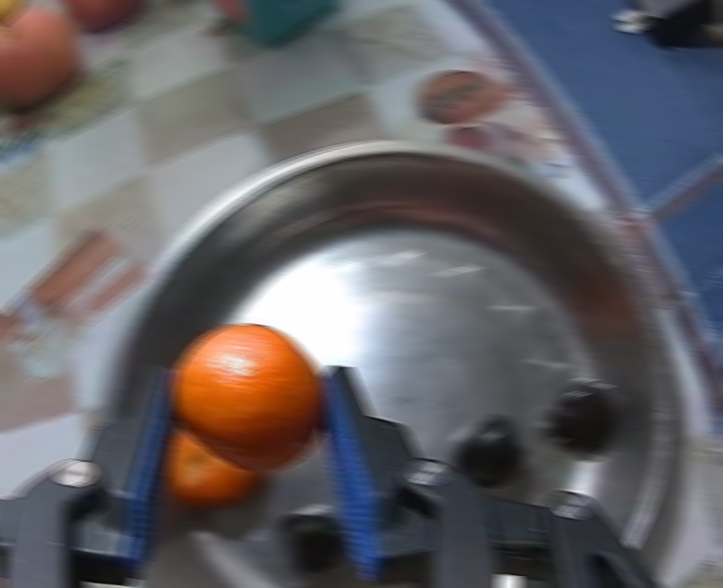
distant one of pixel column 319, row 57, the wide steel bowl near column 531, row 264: pixel column 319, row 57
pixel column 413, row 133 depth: 26.3 centimetres
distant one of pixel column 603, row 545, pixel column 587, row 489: pixel column 587, row 489
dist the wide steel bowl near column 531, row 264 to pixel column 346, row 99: 14.1 centimetres
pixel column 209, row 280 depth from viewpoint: 22.0 centimetres
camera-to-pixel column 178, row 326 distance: 21.3 centimetres
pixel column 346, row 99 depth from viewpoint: 27.5 centimetres
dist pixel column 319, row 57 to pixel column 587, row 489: 28.2 centimetres
